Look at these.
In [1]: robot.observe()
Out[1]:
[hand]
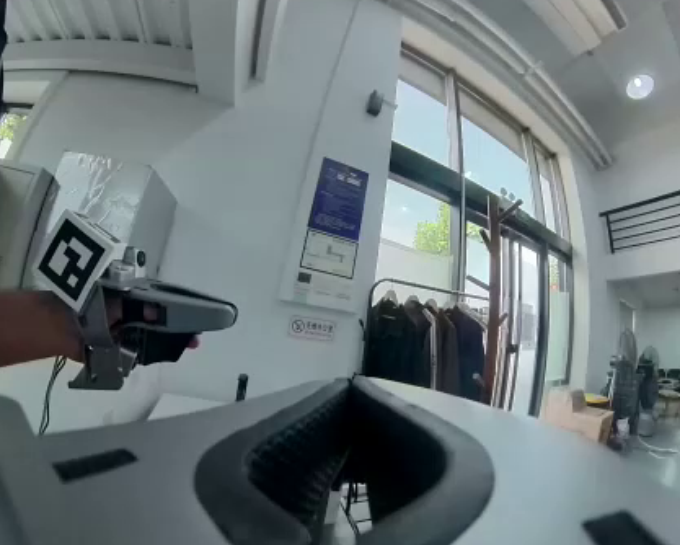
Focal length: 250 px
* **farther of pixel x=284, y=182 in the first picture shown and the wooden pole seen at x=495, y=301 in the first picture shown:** pixel x=284, y=182 in the first picture shown
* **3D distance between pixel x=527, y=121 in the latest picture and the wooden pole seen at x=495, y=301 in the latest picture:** 4.16 m
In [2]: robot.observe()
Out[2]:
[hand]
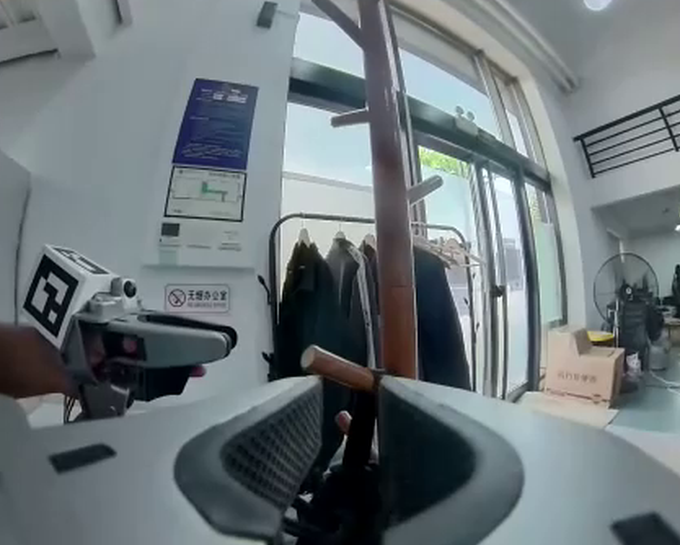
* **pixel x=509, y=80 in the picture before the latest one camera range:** 2.43 m
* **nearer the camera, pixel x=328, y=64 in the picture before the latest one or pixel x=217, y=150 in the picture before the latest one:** pixel x=217, y=150 in the picture before the latest one
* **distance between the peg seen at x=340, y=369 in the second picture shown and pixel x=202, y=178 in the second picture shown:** 0.97 m
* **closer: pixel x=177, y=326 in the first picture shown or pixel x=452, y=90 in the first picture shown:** pixel x=177, y=326 in the first picture shown
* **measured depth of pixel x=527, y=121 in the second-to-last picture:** 2.87 m
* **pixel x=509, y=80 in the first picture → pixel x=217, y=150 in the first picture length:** 3.84 m
